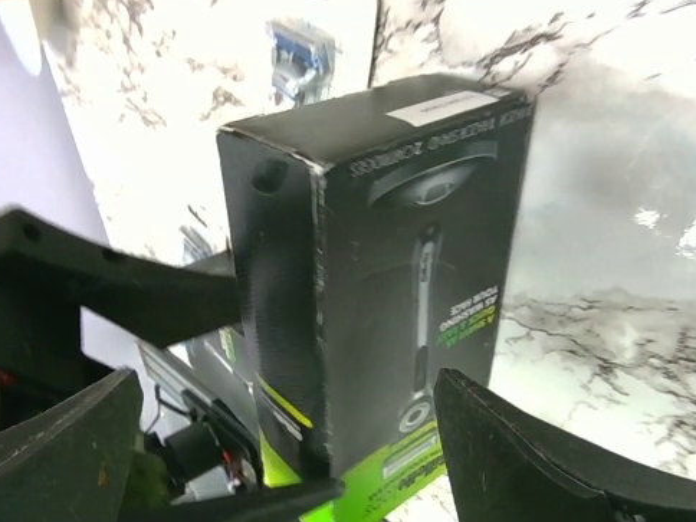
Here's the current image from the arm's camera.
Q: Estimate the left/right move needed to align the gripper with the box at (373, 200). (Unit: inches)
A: 1.0 in right
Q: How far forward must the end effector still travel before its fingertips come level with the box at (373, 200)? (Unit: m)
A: about 0.050 m
